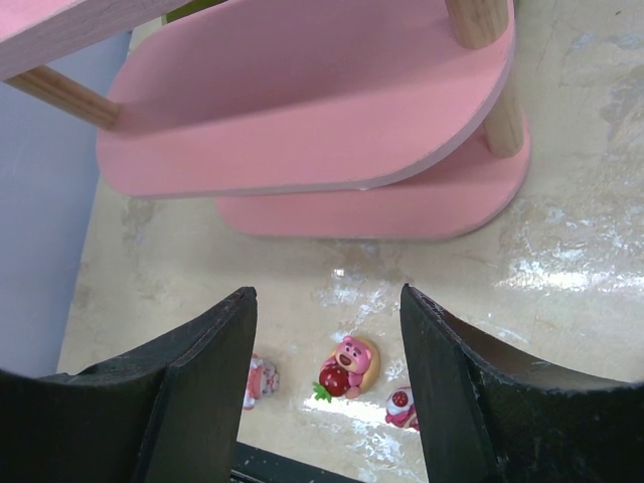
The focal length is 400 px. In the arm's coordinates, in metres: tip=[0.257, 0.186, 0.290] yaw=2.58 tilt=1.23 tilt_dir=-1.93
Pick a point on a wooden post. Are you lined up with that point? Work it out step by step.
Wooden post: at (41, 83)
Spot straight below the gripper: (471, 339)
Offset right in the image: about -0.284 m
Offset up in the image: about 0.210 m
Image right, in the arm's axes = (cos(yaw), sin(yaw)) = (cos(2.58), sin(2.58)) = (-0.846, 0.533)
Image up, in the arm's axes = (-sin(yaw), cos(yaw)) = (-0.533, -0.846)
Move = offset right * image right + offset up * image up = -0.284 * (-0.846, 0.533) + 0.210 * (-0.533, -0.846) = (0.128, -0.329) m
New position = tip + move = (0.257, 0.186) + (0.128, -0.329) = (0.385, -0.143) m
Distance to move = sqrt(0.128^2 + (-0.329)^2) = 0.353 m
Lined up (within 0.02 m)? 0.353 >= 0.02, so no
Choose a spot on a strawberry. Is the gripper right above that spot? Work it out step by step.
Strawberry: at (334, 377)
Spot straight below the gripper: (471, 339)
Offset right in the image: about -0.120 m
Offset up in the image: about -0.034 m
Image right, in the arm's axes = (cos(yaw), sin(yaw)) = (cos(2.58), sin(2.58)) = (-0.846, 0.533)
Image up, in the arm's axes = (-sin(yaw), cos(yaw)) = (-0.533, -0.846)
Move = offset right * image right + offset up * image up = -0.120 * (-0.846, 0.533) + (-0.034) * (-0.533, -0.846) = (0.120, -0.035) m
New position = tip + move = (0.257, 0.186) + (0.120, -0.035) = (0.377, 0.151) m
Distance to move = sqrt(0.120^2 + (-0.035)^2) = 0.125 m
Lined up (within 0.02 m)? 0.125 >= 0.02, so no
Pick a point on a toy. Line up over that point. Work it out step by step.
Toy: at (352, 367)
Spot straight below the gripper: (471, 339)
Offset right in the image: about -0.109 m
Offset up in the image: about -0.025 m
Image right, in the arm's axes = (cos(yaw), sin(yaw)) = (cos(2.58), sin(2.58)) = (-0.846, 0.533)
Image up, in the arm's axes = (-sin(yaw), cos(yaw)) = (-0.533, -0.846)
Move = offset right * image right + offset up * image up = -0.109 * (-0.846, 0.533) + (-0.025) * (-0.533, -0.846) = (0.106, -0.037) m
New position = tip + move = (0.257, 0.186) + (0.106, -0.037) = (0.363, 0.149) m
Distance to move = sqrt(0.106^2 + (-0.037)^2) = 0.112 m
Lined up already (within 0.02 m)? 0.112 >= 0.02, so no
